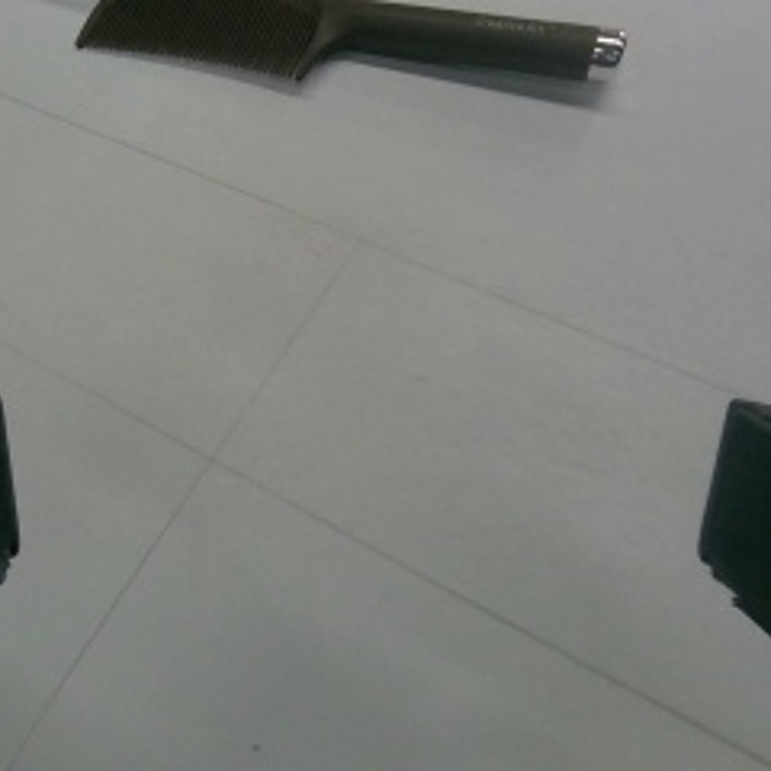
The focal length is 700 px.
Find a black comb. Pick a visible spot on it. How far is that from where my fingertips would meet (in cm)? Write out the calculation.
Where the fingertips would meet: at (346, 425), depth: about 11.2 cm
Black comb: at (265, 36), depth: about 28.5 cm
Ahead = object depth - fingertip depth = 28.5 - 11.2 = 17.3 cm
Right of the fingertips: about -2.0 cm
Down from the fingertips: about -14.9 cm
Straight-line distance = sqrt(ahead^2 + right^2 + down^2) = sqrt(17.3^2 + (-2.0)^2 + (-14.9)^2) = 22.9 cm
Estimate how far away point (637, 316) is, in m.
0.22
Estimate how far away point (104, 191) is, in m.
0.26
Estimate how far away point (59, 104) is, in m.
0.28
